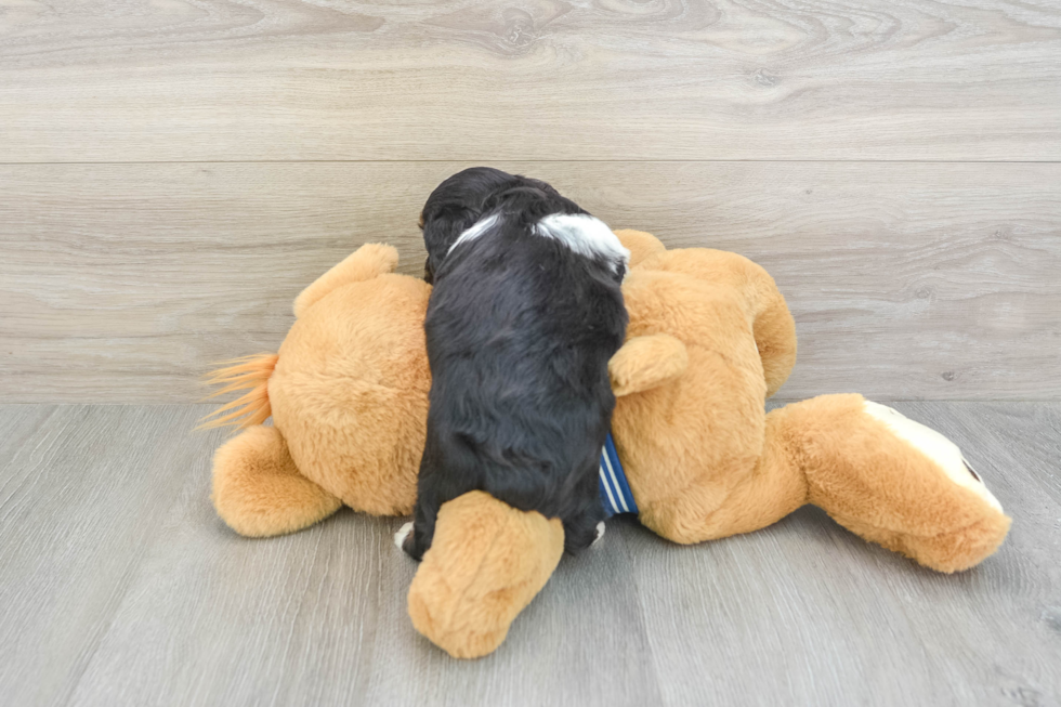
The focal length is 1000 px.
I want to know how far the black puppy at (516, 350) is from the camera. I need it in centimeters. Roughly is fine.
64 cm

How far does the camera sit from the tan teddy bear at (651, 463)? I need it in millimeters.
702 mm

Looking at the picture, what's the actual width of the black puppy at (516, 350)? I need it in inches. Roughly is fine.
5 in

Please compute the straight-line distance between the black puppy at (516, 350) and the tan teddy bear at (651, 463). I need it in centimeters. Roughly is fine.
14 cm

